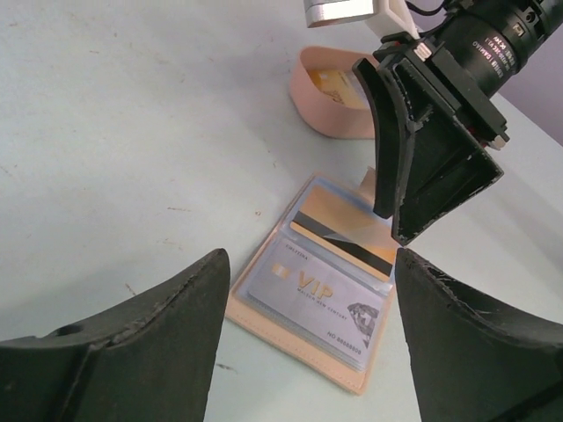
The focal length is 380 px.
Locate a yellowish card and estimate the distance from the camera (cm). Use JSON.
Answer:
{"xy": [337, 83], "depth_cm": 40.4}

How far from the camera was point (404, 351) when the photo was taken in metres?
0.259

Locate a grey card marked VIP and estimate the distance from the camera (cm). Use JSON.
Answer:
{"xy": [319, 300], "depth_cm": 25.3}

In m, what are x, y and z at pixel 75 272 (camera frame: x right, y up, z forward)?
(-0.118, -0.036, 0.229)

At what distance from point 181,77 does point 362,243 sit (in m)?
0.229

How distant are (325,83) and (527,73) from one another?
0.436m

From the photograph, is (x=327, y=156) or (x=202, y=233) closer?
(x=202, y=233)

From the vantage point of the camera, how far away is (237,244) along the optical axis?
272 mm

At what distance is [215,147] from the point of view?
0.323 metres

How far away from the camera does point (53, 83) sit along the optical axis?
31.2 cm

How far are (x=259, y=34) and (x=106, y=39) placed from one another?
0.174 m

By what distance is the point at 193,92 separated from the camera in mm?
357

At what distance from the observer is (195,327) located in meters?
0.107

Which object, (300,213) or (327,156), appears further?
(327,156)

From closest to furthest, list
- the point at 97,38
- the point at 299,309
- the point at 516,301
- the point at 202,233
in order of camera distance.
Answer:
the point at 299,309 < the point at 202,233 < the point at 516,301 < the point at 97,38

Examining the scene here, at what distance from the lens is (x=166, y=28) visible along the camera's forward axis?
15.97 inches

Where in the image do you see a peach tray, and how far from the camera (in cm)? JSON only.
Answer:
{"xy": [324, 105], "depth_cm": 34.6}

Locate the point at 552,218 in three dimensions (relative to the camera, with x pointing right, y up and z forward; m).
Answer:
(0.324, -0.009, 0.420)

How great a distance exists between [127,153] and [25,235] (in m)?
0.088

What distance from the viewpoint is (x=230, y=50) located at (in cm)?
41.8
